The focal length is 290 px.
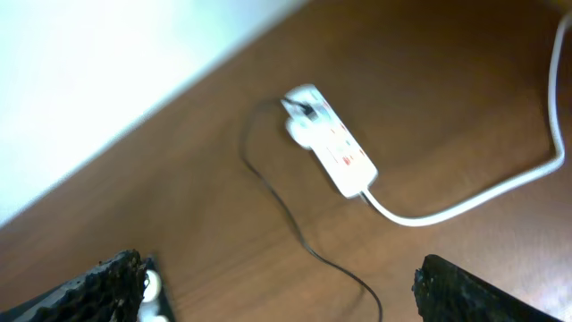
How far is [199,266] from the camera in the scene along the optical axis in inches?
20.08

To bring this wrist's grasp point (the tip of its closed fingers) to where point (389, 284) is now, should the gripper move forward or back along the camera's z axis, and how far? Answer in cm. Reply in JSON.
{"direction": "forward", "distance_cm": 31.5}

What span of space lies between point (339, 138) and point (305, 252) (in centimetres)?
19.0

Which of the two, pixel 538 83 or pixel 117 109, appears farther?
pixel 117 109

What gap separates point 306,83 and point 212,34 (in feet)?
0.72

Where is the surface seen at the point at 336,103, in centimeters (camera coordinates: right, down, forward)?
(9.4, -10.0, 51.2)

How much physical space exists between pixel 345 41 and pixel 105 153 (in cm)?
57.6

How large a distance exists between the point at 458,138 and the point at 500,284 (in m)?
0.20

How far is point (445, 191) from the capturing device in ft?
1.37

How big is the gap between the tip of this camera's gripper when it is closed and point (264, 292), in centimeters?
40.8

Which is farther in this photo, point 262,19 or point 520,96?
point 262,19

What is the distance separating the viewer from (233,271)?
48.7 cm

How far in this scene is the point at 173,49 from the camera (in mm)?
566

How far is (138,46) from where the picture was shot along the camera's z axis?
524 mm

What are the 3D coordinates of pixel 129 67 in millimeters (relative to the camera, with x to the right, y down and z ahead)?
(-293, -176, 548)

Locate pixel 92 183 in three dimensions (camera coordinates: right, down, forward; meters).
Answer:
(-0.430, 0.054, 0.649)

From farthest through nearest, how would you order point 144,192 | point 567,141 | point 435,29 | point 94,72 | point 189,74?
point 189,74
point 144,192
point 94,72
point 435,29
point 567,141

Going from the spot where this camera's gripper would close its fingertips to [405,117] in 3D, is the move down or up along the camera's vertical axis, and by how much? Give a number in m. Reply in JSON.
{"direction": "up", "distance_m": 0.103}

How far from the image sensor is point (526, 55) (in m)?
0.43

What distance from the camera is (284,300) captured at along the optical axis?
17.65 inches

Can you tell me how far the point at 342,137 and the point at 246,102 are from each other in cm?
21.6

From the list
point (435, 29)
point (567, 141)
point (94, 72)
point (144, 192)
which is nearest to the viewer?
point (567, 141)

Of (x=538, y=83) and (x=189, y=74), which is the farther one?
(x=189, y=74)

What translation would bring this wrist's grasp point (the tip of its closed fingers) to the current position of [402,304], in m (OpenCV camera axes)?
(0.165, 0.165, 0.303)

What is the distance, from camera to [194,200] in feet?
1.81

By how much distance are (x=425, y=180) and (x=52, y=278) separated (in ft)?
2.50

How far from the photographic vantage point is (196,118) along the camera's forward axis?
605mm
